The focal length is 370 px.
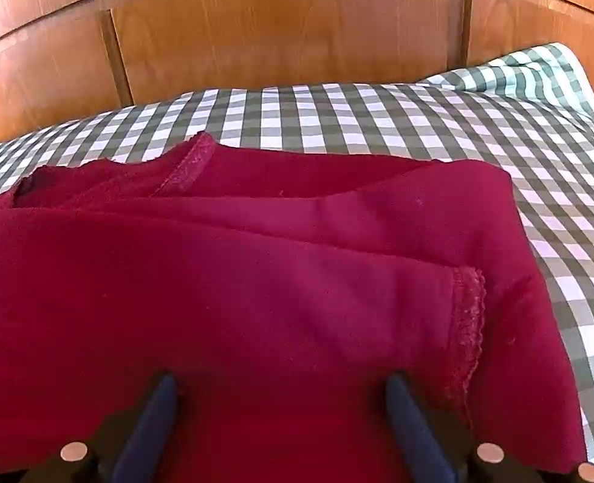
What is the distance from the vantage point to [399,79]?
0.40 metres

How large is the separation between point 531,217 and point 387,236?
11.9 centimetres

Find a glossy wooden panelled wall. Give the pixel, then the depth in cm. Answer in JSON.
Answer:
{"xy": [280, 20], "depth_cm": 35.6}

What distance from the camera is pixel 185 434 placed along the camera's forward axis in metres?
0.09

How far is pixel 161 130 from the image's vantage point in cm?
29.0

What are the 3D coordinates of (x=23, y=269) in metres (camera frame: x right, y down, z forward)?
(-0.115, 0.008, 0.127)

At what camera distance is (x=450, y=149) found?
0.835 feet

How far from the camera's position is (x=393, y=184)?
163 millimetres

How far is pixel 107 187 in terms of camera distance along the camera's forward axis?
0.20 meters

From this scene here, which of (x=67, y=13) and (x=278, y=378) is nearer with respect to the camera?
(x=278, y=378)

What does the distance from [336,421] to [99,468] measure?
68mm

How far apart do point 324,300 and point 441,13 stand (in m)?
0.40

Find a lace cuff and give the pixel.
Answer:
[468, 318]

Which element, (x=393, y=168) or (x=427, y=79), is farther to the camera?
(x=427, y=79)

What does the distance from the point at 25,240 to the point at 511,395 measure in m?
0.20

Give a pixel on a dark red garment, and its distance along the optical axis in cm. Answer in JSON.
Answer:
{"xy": [189, 294], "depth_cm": 12.0}

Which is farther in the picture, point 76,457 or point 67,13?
point 67,13

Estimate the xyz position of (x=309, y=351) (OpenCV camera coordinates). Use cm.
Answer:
(0.4, 3.4, 11.4)

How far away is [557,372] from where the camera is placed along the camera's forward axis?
9.0 centimetres

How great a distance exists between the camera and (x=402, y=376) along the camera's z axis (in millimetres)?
100
